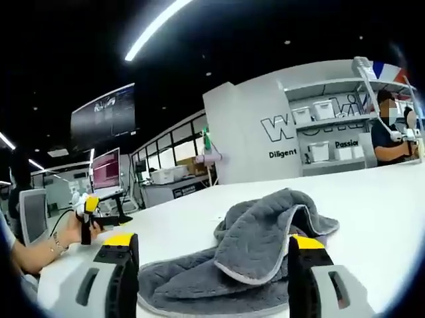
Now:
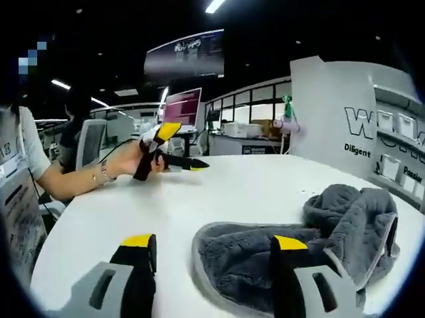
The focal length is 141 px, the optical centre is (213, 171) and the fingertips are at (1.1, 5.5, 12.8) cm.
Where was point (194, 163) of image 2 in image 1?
[121, 219]
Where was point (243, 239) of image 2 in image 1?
[157, 269]
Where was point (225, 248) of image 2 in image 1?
[147, 278]
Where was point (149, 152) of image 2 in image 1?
[85, 222]
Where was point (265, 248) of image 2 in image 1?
[179, 271]
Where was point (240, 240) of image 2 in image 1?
[155, 270]
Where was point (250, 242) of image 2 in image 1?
[163, 270]
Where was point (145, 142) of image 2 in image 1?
[79, 215]
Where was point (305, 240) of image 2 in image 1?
[210, 258]
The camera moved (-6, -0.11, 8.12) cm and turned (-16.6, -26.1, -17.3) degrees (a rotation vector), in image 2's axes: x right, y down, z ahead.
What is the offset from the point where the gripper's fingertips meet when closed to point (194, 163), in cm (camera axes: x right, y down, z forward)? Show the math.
Same point in image 1: (121, 219)
Lens distortion: too large to triangulate
Depth by eye ≈ 34.8 cm
Right of the camera ≈ -4.7 cm
Down from the camera ≈ -1.8 cm
From the fingertips = (right, down, depth) - fingertips = (-4.7, -1.8, 34.8) - (1.1, 5.5, 12.8) = (-5.8, -7.3, 22.0) cm
Between the fingers? no
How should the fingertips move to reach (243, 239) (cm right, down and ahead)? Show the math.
Same point in image 1: (157, 269)
Lens distortion: too large to triangulate
Depth by eye ≈ 13.7 cm
Right of the camera ≈ 3.2 cm
Down from the camera ≈ 7.4 cm
From the fingertips = (right, down, depth) - fingertips = (3.2, 7.4, 13.7) - (1.1, 5.5, 12.8) = (2.1, 1.9, 0.9) cm
Between the fingers? no
